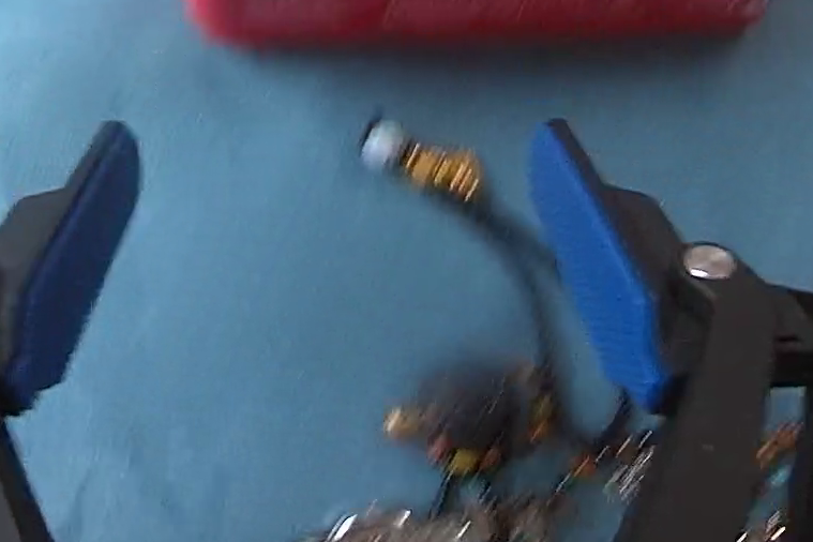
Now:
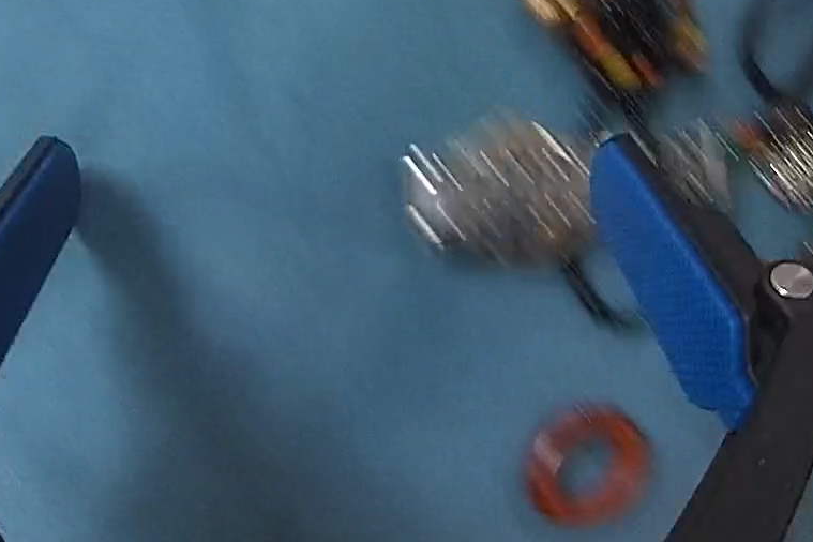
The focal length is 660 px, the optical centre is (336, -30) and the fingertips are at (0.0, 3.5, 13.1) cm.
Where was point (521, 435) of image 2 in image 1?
out of view
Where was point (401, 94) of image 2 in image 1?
[283, 497]
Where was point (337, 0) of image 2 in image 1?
[230, 437]
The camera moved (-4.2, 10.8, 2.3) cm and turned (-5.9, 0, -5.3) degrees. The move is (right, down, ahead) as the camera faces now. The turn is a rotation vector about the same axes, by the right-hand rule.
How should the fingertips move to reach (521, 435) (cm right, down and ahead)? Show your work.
Same point in image 1: out of view, so can't triangulate
Estimated depth ~ 11.1 cm
Right of the camera ~ 4.0 cm
Down from the camera ~ 9.9 cm
From the fingertips = (right, down, depth) - fingertips = (4.0, 9.9, 11.1) - (0.0, 3.5, 13.1) = (4.0, 6.4, -2.0) cm
Would closing now pinch that exact spot? no
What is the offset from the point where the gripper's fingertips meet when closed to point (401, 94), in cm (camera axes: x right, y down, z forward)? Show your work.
Same point in image 1: (283, 497)
Lens distortion: too large to triangulate
Estimated depth ~ 13.8 cm
Right of the camera = (x - centre x) * depth / focal length = (401 - 336) * 13.8 / 660 = 1.4 cm
Down from the camera = (y - centre y) * depth / focal length = (94 - (-30)) * 13.8 / 660 = 2.6 cm
From the fingertips = (right, down, depth) - fingertips = (1.4, 2.6, 13.8) - (0.0, 3.5, 13.1) = (1.4, -0.9, 0.7) cm
Would closing now pinch that exact spot? maybe
